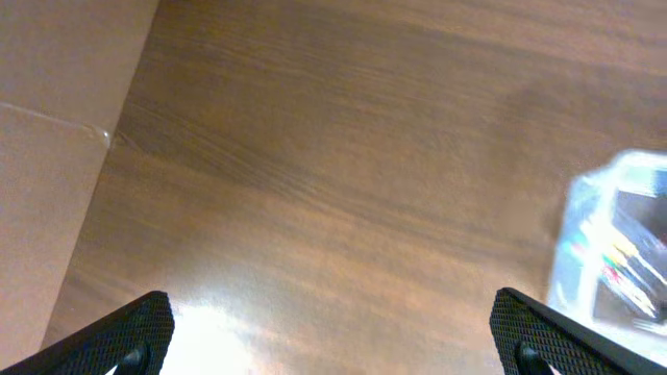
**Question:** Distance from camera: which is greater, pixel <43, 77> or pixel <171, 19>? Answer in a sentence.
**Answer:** Given pixel <43, 77> and pixel <171, 19>, the farther one from the lens is pixel <171, 19>.

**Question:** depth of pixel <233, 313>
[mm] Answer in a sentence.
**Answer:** Measured from the camera, pixel <233, 313> is 460 millimetres away.

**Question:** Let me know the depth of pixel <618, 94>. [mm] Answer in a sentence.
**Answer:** From the lens, pixel <618, 94> is about 399 millimetres away.

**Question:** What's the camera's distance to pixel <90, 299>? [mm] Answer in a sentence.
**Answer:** Seen from the camera, pixel <90, 299> lies at a depth of 502 millimetres.

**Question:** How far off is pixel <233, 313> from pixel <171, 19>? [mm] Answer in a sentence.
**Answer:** The estimated distance from pixel <233, 313> to pixel <171, 19> is 454 millimetres.

